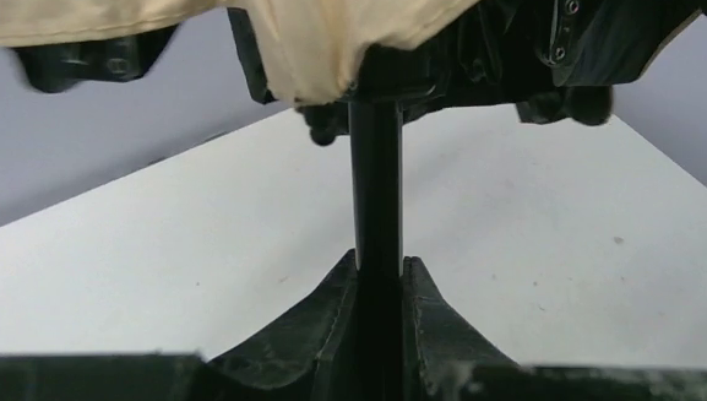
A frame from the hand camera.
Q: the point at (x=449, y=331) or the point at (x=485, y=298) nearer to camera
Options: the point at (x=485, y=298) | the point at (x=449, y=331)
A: the point at (x=449, y=331)
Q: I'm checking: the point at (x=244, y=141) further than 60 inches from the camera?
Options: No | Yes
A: No
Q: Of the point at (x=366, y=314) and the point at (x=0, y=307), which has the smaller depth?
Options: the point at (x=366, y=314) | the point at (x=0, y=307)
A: the point at (x=366, y=314)
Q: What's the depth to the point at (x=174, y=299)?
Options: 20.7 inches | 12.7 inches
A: 20.7 inches
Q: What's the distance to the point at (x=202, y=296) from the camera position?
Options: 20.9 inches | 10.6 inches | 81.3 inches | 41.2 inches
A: 20.9 inches
